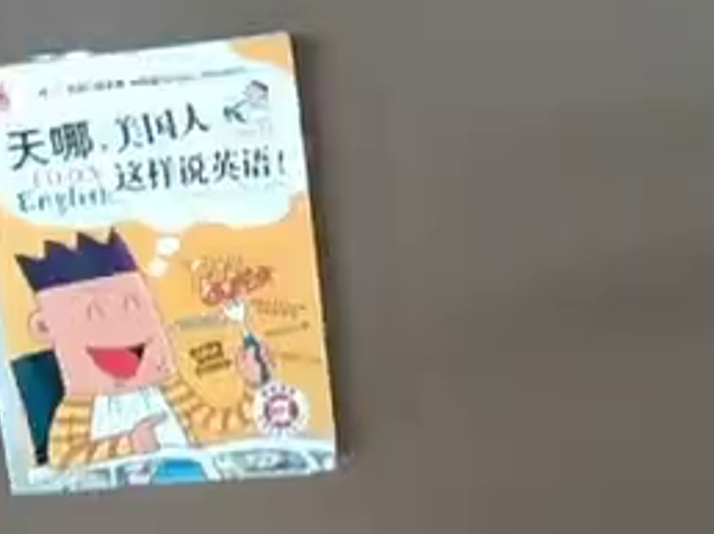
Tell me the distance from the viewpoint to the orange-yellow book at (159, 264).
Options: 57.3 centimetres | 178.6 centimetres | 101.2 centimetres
57.3 centimetres
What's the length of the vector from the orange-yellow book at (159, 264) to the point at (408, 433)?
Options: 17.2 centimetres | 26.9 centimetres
17.2 centimetres
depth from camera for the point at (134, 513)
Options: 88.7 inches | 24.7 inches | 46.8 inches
24.7 inches
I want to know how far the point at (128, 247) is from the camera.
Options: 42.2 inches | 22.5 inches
22.5 inches
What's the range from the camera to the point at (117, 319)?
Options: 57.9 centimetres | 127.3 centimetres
57.9 centimetres
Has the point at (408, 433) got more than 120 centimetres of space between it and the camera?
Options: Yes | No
No
